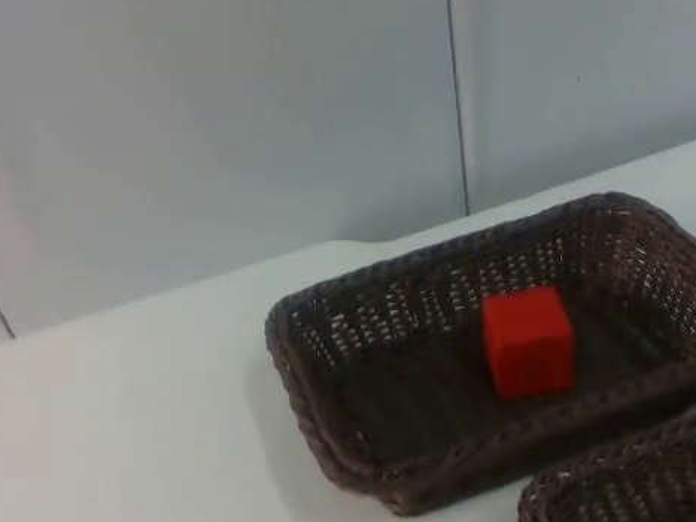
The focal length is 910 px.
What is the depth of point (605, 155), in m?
0.849
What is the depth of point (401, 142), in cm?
75.7
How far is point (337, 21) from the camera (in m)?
0.672
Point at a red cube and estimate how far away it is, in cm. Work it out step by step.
Position in the image: (529, 340)
Endpoints: (521, 291), (538, 394)
Size in the image = √((538 − 521)² + (394 − 291)²) = 104 px
True size ≈ 6.8 cm
Depth = focal length × true size ÷ size in the image = 910 × 6.8 ÷ 104 = 59.5 cm
